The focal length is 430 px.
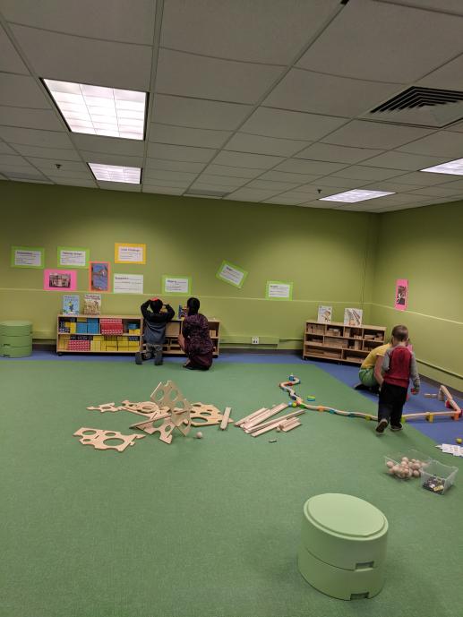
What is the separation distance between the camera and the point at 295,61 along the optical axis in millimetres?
2305

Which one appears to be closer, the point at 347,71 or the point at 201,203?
the point at 347,71

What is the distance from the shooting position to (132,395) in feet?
17.8

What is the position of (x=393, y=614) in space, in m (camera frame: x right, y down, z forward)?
(0.87, 1.64, 2.29)

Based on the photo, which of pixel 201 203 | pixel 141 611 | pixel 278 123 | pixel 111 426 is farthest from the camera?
pixel 201 203

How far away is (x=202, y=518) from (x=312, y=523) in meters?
0.91

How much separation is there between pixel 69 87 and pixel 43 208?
495cm

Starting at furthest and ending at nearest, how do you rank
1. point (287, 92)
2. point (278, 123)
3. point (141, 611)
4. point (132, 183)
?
point (132, 183) → point (278, 123) → point (287, 92) → point (141, 611)

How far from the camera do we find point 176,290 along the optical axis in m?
8.03

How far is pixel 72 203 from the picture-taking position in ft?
24.6

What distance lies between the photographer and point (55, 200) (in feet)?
24.4

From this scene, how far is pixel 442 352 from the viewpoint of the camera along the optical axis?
654 cm

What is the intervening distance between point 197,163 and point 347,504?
3852 mm

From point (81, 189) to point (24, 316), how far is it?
246cm

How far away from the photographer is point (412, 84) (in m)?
2.49

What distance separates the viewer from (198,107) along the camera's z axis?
122 inches

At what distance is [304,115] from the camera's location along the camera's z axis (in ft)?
10.2

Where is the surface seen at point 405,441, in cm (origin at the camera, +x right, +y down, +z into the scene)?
(185, 141, 455)

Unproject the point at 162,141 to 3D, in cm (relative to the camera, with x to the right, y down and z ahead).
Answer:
(-66, -159, 406)

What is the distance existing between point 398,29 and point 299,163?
2.64m

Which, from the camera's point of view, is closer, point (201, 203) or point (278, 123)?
point (278, 123)

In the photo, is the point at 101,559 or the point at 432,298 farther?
the point at 432,298

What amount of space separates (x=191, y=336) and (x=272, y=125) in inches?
159
